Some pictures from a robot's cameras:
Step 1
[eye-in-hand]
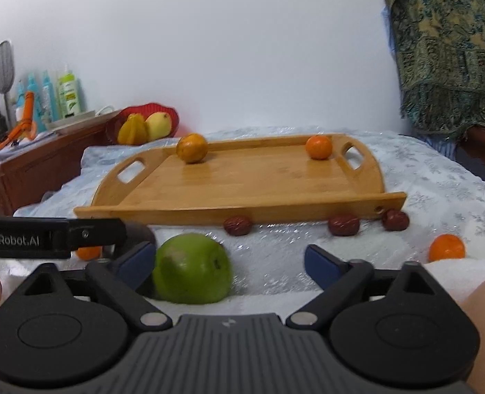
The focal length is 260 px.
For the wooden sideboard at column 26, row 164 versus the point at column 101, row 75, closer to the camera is the wooden sideboard at column 26, row 164.
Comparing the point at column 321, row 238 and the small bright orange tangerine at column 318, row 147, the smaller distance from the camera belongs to the point at column 321, row 238.
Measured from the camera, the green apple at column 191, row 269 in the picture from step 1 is 16.3 centimetres away.
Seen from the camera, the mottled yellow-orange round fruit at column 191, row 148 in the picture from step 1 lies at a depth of 41.3 centimetres.
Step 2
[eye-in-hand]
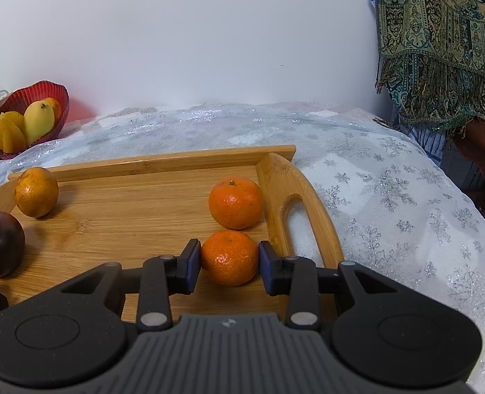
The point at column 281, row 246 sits 18.1 centimetres from the camera.
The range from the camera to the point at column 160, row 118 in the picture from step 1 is 63.9 centimetres.
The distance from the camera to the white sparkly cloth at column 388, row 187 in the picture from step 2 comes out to 25.6 centimetres.
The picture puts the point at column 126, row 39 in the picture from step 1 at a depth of 71.3 centimetres.
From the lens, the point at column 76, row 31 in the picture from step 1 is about 70.3 centimetres away.
